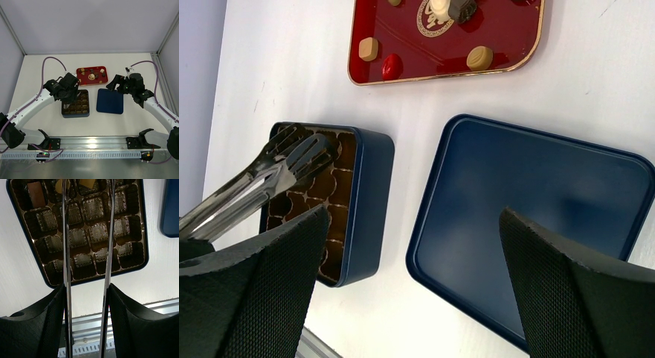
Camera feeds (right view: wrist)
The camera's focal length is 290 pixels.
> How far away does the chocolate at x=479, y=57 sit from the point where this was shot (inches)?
Approximately 10.9 inches.
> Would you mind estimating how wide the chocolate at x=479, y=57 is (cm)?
2.4 centimetres wide.
